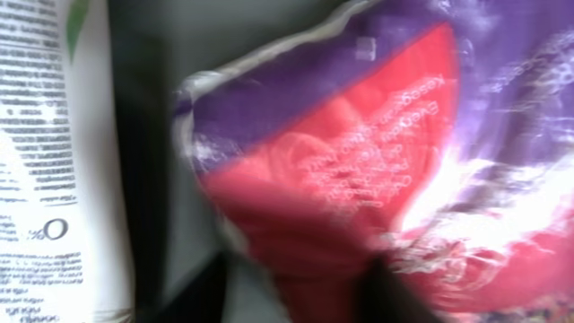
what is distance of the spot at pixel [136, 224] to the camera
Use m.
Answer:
roughly 0.109 metres
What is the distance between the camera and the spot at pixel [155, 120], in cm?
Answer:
roughly 10.4 centimetres
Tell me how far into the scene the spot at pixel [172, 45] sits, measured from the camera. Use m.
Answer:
roughly 0.099 metres
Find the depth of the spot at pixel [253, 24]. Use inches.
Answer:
roughly 4.0 inches
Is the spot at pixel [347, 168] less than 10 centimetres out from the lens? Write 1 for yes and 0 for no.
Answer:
1
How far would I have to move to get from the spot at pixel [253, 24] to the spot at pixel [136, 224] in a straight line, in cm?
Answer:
roughly 8.5 centimetres
